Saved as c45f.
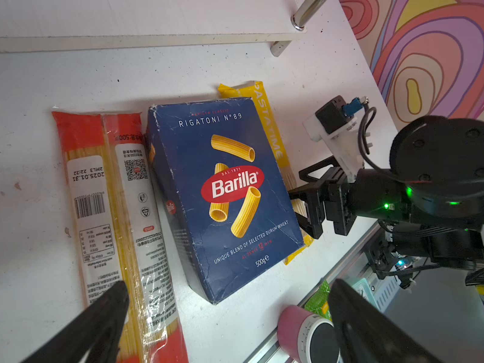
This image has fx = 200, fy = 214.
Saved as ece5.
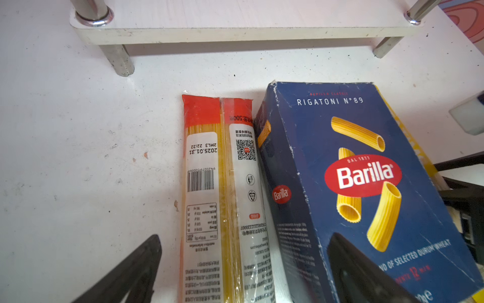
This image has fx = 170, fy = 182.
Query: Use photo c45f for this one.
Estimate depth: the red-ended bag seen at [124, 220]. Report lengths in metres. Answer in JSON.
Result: {"result_m": 0.207}
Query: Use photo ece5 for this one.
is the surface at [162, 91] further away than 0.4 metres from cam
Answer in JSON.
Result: {"result": false}
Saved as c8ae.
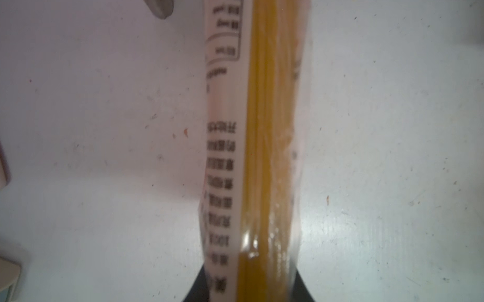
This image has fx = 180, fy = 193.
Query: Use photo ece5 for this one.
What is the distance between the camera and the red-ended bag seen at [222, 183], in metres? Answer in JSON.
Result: {"result_m": 0.167}
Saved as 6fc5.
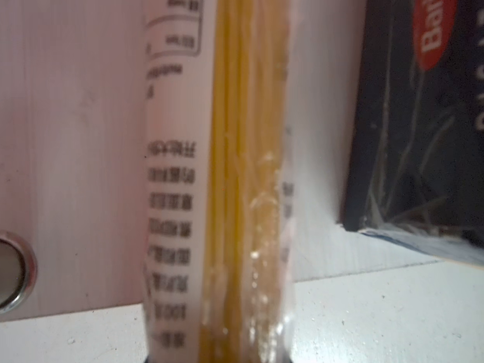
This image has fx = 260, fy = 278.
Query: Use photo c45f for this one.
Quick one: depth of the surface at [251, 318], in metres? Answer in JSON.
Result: {"result_m": 0.290}
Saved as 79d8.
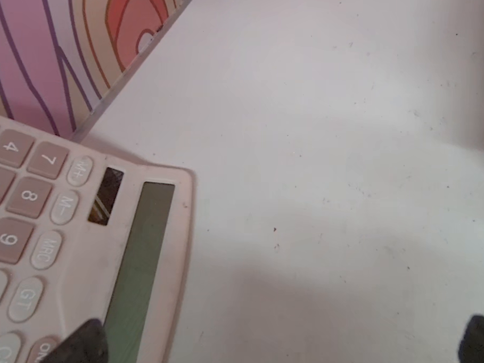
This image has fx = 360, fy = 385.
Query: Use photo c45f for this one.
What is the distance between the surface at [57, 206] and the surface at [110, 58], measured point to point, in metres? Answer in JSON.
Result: {"result_m": 0.189}
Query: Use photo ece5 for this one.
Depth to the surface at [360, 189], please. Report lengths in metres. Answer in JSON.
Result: {"result_m": 0.146}
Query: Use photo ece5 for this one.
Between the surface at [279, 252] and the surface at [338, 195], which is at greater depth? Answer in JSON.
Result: {"result": "surface at [279, 252]"}
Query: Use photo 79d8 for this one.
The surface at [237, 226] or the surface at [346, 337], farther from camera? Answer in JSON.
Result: {"result": "surface at [237, 226]"}
